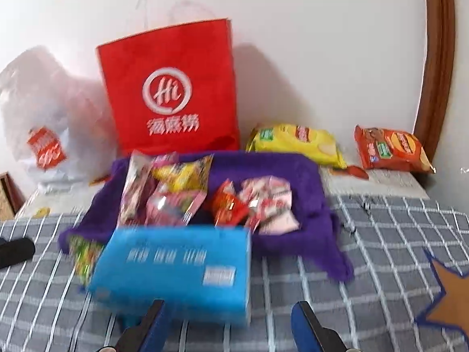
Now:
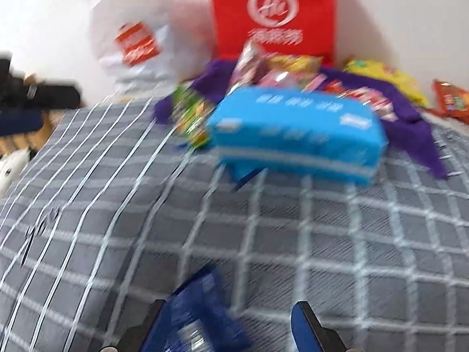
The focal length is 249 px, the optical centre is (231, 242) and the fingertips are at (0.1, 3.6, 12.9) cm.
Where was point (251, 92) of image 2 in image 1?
[125, 242]
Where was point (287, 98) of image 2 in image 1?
[154, 251]
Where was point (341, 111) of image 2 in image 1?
[205, 264]
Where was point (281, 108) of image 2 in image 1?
[148, 268]
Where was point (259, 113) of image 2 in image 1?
[127, 279]
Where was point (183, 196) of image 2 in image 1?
[86, 351]
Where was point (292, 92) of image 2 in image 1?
[167, 230]
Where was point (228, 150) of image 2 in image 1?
[112, 308]
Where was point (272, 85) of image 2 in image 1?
[153, 216]
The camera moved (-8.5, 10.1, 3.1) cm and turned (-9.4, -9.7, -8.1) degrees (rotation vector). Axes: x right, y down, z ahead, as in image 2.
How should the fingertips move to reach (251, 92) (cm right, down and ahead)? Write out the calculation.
Match in image 1: (125, 242)
Lens distortion: too large to triangulate
Depth by eye ~ 22.4 cm
Right of the camera ~ 2.1 cm
Down from the camera ~ -15.5 cm
Offset = (right, down, depth) - fingertips = (2.1, -15.5, 22.4) - (0.1, 3.6, 12.9) = (2.0, -19.1, 9.5) cm
Would closing now pinch that exact spot? no
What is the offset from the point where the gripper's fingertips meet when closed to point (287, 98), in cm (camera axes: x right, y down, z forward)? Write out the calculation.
Match in image 1: (154, 251)
Lens distortion: too large to triangulate
Depth by eye ~ 20.9 cm
Right of the camera ~ 5.5 cm
Down from the camera ~ -14.0 cm
Offset = (right, down, depth) - fingertips = (5.5, -14.0, 20.9) - (0.1, 3.6, 12.9) = (5.4, -17.6, 8.0) cm
Would closing now pinch that exact spot? no
